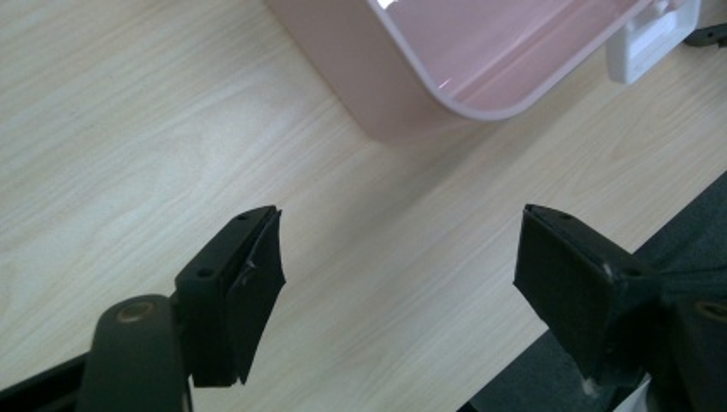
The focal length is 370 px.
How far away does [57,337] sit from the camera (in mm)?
212

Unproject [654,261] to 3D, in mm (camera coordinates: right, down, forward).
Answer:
(310, 59, 394)

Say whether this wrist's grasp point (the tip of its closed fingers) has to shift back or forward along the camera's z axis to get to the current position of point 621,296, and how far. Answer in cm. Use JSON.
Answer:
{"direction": "back", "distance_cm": 4.8}

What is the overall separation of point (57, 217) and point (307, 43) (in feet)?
0.564

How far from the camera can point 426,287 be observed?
0.256 m

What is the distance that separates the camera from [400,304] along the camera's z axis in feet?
0.832

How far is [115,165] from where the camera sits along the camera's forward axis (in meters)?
0.213

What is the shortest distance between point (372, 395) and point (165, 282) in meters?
0.154

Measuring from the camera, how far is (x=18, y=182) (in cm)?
20.4

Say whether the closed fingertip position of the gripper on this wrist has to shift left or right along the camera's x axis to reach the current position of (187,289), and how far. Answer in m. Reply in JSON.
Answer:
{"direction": "left", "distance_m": 0.041}

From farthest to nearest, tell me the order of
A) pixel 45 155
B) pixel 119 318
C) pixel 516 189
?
pixel 516 189, pixel 45 155, pixel 119 318

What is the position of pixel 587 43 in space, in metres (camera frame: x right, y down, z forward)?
(0.077, -0.056, 0.127)

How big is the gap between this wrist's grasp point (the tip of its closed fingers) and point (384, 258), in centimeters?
13.8

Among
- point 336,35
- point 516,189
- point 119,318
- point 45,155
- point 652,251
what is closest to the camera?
point 119,318

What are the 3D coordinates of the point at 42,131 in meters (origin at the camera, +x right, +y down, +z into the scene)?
(-0.178, -0.042, 0.204)

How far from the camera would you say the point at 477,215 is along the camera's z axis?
261mm

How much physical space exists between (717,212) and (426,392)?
14.04 inches

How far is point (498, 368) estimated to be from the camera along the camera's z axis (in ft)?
0.891

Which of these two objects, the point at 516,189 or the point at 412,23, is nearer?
the point at 412,23

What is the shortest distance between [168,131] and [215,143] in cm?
2.6

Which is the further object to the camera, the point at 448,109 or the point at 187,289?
the point at 448,109

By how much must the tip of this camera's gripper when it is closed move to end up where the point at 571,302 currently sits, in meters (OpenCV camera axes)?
(0.034, 0.013, -0.036)

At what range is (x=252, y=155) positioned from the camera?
22.7 centimetres

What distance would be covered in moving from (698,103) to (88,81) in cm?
42.7

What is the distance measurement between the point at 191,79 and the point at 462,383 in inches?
10.63

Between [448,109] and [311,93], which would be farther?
[311,93]

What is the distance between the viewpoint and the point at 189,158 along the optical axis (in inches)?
8.66
